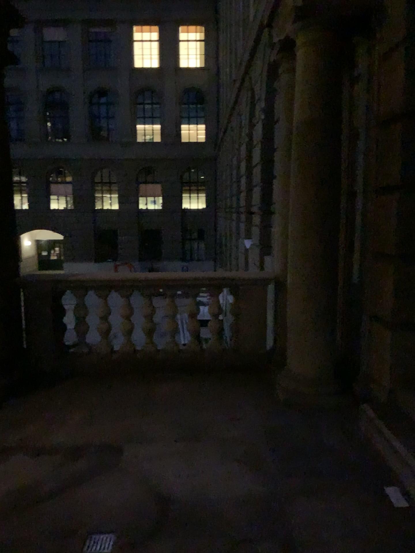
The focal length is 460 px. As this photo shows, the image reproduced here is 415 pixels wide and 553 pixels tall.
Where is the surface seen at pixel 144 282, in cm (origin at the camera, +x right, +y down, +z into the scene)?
(-62, 13, 458)

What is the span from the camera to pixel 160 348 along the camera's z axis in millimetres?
4691

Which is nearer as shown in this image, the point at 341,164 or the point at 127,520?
the point at 127,520

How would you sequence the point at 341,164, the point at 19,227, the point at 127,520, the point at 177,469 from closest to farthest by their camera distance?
1. the point at 127,520
2. the point at 177,469
3. the point at 341,164
4. the point at 19,227

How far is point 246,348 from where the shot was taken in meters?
4.61

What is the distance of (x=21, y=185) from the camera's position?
4.52 metres

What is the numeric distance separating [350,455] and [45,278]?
3.11m

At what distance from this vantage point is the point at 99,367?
464cm

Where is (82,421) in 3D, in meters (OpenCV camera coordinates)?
(-0.96, 1.17, 3.56)

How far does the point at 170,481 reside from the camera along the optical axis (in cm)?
277

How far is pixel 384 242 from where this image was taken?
3643 mm

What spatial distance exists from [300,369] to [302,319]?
1.41 feet

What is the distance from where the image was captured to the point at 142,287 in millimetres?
4621

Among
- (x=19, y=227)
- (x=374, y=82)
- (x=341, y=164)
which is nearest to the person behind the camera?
(x=374, y=82)

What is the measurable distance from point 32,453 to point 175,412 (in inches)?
43.6

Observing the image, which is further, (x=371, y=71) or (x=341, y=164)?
(x=341, y=164)

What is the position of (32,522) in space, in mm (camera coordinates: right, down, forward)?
(-914, 1326, 2410)

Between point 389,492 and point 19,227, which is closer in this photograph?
point 389,492

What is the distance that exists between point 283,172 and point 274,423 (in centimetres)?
219

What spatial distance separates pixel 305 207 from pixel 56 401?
264cm

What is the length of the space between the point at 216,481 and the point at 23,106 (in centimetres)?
393

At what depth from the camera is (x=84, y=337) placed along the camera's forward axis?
181 inches

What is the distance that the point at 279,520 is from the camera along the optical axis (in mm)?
2406
